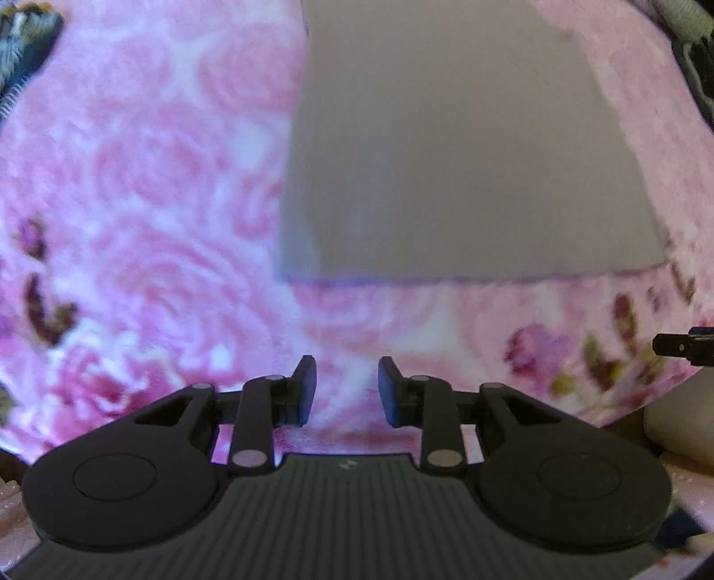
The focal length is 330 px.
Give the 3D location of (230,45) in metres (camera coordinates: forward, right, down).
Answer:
(0.217, -0.102, -0.204)

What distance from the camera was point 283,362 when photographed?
182mm

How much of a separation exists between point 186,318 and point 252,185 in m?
0.091

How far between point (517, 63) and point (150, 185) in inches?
13.50

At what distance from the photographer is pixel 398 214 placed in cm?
20.2

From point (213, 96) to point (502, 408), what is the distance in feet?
0.848

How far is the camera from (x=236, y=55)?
0.705 feet

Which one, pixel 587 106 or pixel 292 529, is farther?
pixel 587 106

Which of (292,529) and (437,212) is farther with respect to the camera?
(437,212)

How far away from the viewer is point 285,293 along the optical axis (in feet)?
0.618

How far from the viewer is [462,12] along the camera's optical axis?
0.252 m

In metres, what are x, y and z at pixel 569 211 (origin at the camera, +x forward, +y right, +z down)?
(0.218, 0.176, -0.057)

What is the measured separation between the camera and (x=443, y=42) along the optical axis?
0.776 ft

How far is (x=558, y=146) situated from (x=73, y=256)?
1.294 ft

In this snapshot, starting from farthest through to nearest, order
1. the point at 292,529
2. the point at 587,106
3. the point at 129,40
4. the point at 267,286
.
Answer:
1. the point at 587,106
2. the point at 129,40
3. the point at 267,286
4. the point at 292,529

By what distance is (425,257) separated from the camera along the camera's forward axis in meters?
0.200

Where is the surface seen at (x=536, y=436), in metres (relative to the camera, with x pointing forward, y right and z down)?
(0.061, 0.043, 0.035)

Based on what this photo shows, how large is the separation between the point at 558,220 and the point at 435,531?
0.805ft

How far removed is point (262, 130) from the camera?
202mm

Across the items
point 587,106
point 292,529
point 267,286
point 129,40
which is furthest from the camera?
point 587,106

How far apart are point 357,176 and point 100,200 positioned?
7.27 inches

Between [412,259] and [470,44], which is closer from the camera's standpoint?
[412,259]

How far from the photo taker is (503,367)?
198 mm
